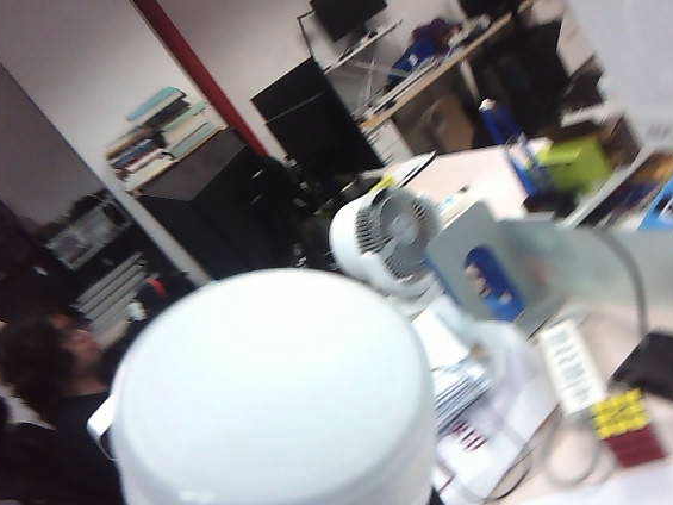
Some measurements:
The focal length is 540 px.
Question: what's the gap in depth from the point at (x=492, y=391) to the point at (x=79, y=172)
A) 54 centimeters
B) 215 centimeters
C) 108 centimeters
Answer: B)

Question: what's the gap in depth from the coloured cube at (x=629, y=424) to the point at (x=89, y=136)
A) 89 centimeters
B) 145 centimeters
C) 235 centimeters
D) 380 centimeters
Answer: C)

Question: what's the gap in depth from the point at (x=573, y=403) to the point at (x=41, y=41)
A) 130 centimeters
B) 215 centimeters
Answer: B)

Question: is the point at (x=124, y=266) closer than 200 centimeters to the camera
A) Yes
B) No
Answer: B)

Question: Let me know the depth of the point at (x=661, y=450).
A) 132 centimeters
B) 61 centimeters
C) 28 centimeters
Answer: B)

